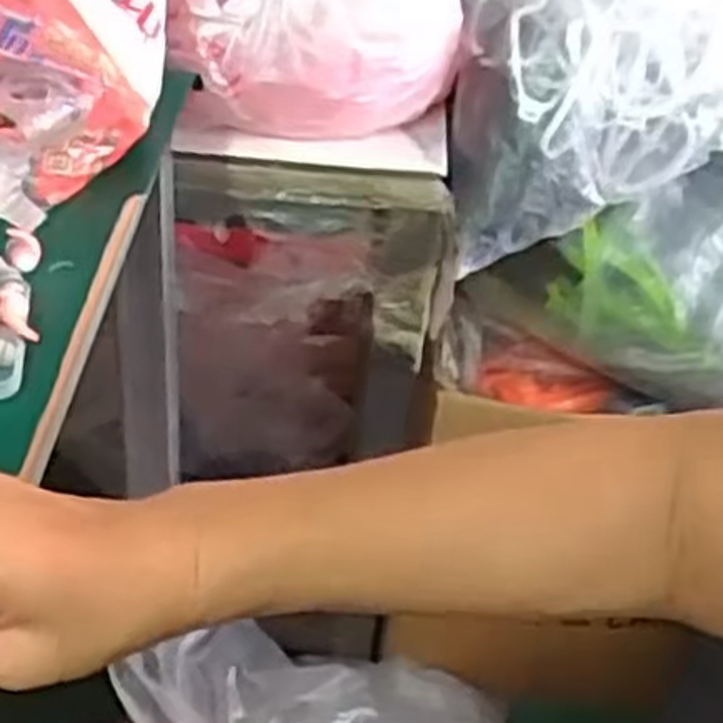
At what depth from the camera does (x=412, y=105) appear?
30.73 inches

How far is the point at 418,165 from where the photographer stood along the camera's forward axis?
0.798 m

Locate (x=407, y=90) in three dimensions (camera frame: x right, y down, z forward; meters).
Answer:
(0.031, -0.185, 0.758)

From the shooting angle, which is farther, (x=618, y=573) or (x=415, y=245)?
(x=415, y=245)

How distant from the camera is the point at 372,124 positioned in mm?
773

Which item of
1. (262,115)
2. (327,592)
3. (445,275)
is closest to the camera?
(327,592)

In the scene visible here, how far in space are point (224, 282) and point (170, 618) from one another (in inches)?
21.88

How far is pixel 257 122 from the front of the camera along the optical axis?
2.490 ft

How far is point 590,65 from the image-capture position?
0.778 meters

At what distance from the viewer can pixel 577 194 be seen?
0.793m

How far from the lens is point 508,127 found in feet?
2.603

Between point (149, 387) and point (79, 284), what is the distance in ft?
1.264

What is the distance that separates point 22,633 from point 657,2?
674mm

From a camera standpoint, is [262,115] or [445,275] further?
[445,275]

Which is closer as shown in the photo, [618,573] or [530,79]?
[618,573]

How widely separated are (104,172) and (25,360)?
145 millimetres

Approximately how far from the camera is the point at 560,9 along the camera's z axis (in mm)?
796

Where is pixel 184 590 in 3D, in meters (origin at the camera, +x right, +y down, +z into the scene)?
(-0.059, 0.076, 0.367)

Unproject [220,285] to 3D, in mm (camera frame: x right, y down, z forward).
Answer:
(-115, -62, 896)

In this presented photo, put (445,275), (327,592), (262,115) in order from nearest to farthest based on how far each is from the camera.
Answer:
(327,592)
(262,115)
(445,275)

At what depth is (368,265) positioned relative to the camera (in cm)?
81.9

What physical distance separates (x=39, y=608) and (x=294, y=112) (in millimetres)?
483
